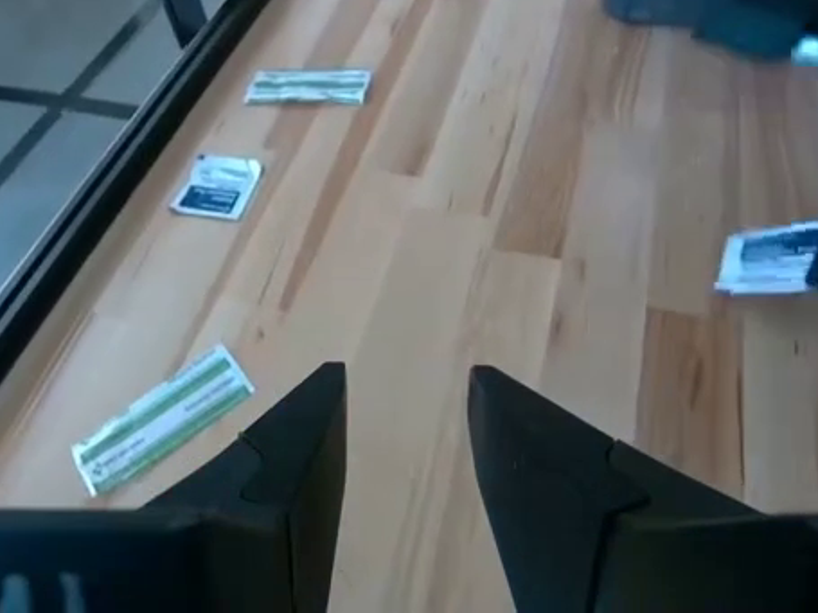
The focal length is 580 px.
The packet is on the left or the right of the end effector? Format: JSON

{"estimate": "right"}

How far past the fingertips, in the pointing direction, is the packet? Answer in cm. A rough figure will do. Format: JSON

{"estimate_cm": 18}

